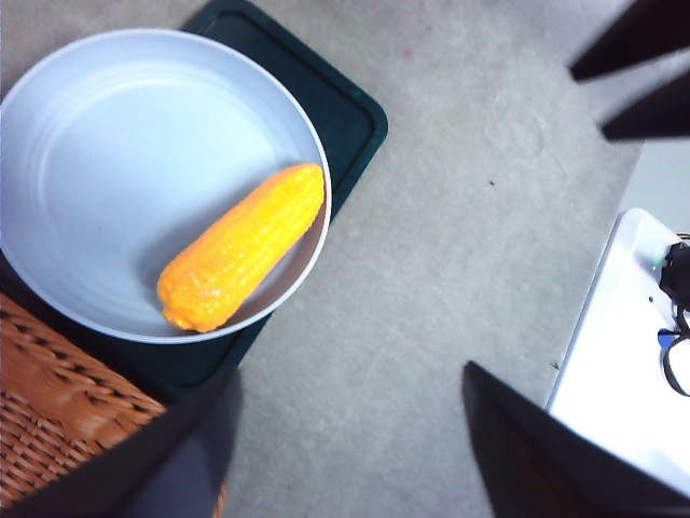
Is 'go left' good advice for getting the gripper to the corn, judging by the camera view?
yes
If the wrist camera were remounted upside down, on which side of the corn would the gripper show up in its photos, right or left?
left
